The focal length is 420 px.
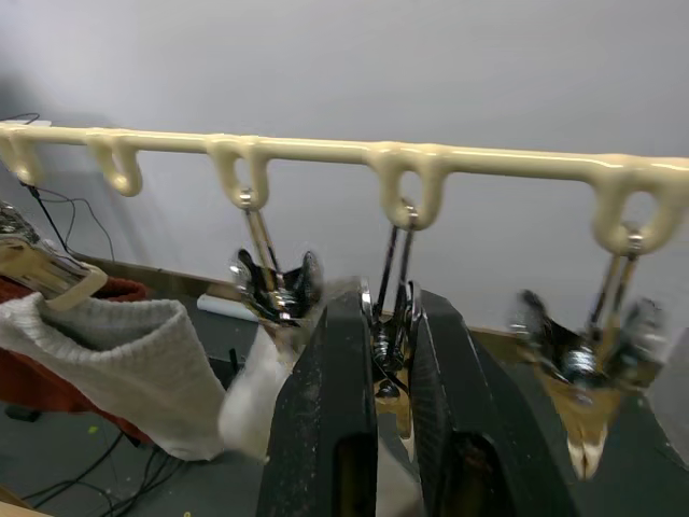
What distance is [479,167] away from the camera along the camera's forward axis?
0.371 ft

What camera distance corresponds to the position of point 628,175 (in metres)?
0.102

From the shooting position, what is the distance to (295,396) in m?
0.068

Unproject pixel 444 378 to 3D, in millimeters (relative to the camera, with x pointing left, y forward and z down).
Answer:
(-16, 69, 19)

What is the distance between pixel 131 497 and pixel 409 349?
3.603 feet

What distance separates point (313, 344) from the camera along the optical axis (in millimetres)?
80

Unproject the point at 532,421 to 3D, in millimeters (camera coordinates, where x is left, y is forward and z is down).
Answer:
(-29, 64, 24)

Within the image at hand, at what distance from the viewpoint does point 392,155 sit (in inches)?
4.55

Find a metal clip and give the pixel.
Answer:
[395,312]

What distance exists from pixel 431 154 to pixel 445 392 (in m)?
0.068

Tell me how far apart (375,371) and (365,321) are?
0.017 metres

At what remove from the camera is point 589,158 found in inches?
4.17

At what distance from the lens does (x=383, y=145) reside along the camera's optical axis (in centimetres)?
11.8

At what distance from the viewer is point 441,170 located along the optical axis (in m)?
0.113
